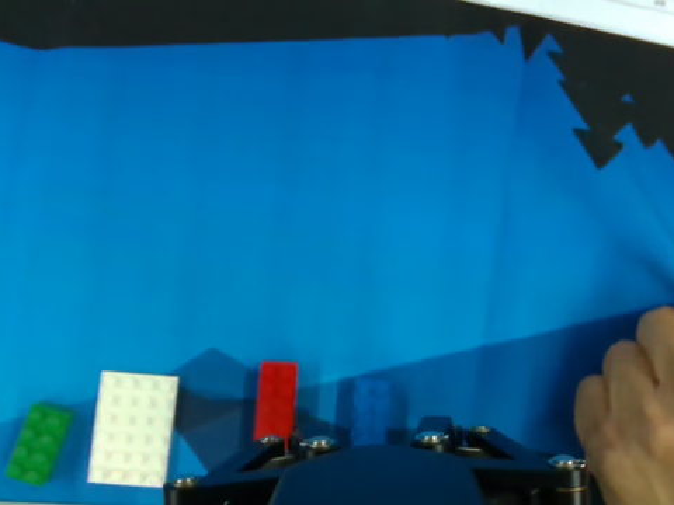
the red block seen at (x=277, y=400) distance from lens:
279 mm.
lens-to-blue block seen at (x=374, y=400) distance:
288 mm.
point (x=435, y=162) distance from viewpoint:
298 mm.
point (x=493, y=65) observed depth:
301 mm.
